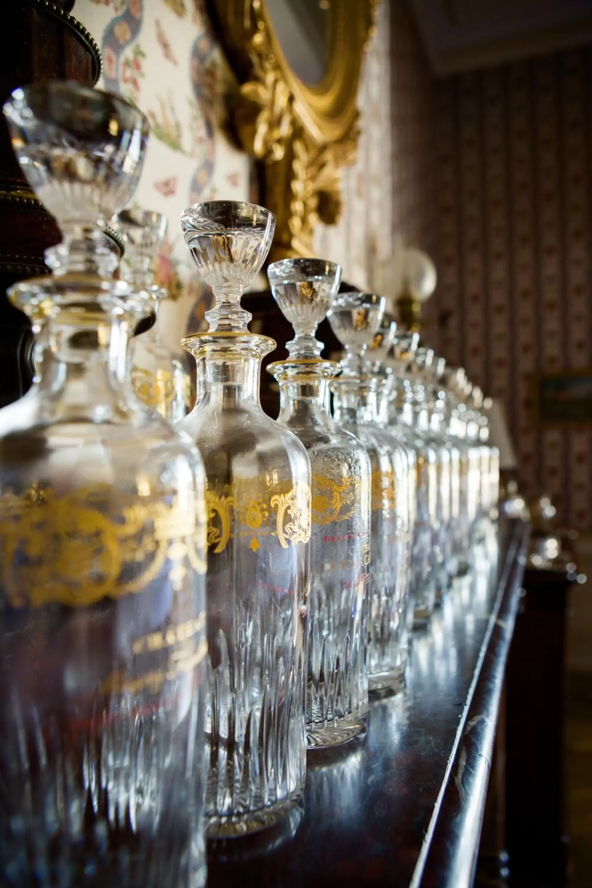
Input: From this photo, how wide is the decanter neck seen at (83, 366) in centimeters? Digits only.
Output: 4.6
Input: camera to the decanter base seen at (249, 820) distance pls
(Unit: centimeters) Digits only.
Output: 51.4
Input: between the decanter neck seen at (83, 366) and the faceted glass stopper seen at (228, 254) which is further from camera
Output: faceted glass stopper
